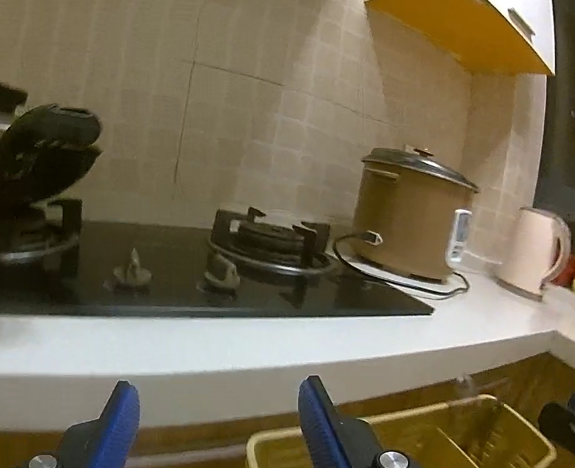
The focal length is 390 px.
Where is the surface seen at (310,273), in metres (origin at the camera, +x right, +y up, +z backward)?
(0.034, -0.057, -0.562)

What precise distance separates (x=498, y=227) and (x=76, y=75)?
123.3cm

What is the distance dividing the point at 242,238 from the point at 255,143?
35.5cm

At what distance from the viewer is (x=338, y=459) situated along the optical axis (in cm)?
7.7

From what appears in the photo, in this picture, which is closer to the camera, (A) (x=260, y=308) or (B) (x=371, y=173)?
(A) (x=260, y=308)

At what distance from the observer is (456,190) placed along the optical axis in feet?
2.36

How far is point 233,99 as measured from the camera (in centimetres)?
82.9

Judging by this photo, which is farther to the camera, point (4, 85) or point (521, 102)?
point (521, 102)

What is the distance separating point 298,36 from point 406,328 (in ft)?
2.43

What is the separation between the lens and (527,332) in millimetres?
565

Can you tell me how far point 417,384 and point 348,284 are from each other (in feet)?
0.62

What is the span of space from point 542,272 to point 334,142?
67.2 centimetres

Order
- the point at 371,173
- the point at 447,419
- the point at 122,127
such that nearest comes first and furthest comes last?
the point at 447,419 → the point at 122,127 → the point at 371,173

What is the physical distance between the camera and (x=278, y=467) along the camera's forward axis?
158 millimetres

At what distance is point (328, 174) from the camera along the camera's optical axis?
1.00 metres

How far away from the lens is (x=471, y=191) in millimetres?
755

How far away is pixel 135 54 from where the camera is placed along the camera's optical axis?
697mm

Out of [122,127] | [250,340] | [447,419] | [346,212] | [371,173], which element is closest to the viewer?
[447,419]

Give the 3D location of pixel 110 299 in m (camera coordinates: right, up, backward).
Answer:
(-0.159, -0.057, -0.318)

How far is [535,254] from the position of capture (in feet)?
2.96

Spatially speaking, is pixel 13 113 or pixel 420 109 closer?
pixel 13 113

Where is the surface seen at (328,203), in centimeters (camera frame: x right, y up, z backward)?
(11.0, 8.1, -101.9)

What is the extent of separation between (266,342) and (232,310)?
0.187 feet
